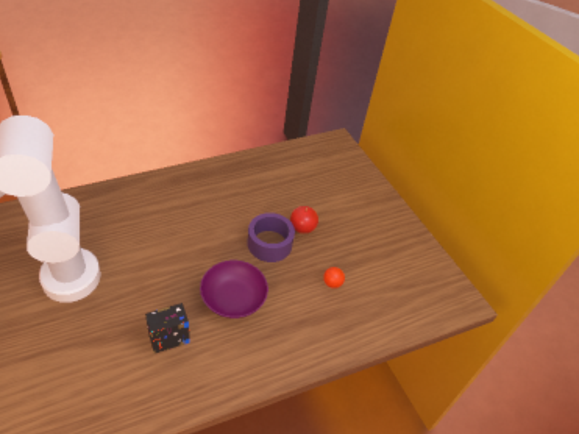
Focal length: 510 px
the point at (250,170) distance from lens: 50.6 inches
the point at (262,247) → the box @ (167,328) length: 10.8 inches
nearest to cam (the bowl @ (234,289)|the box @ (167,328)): The box
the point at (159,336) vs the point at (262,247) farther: The point at (262,247)
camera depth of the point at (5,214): 43.4 inches
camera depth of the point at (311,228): 44.7 inches
